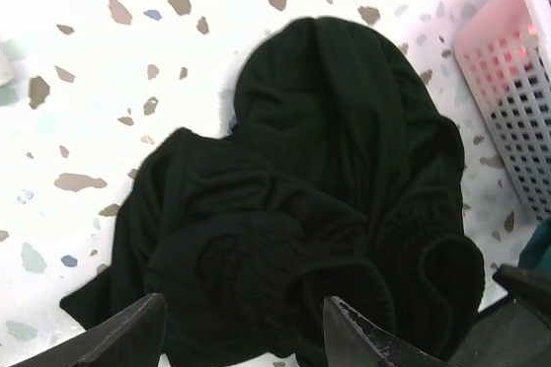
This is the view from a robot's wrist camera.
The lateral shift required before the jaws line up with the white basket at pixel <525, 98> is 19.8 centimetres to the right.
In the gripper's forward direction, the gap from the tips to the white basket at pixel <525, 98> measures 17.7 centimetres.
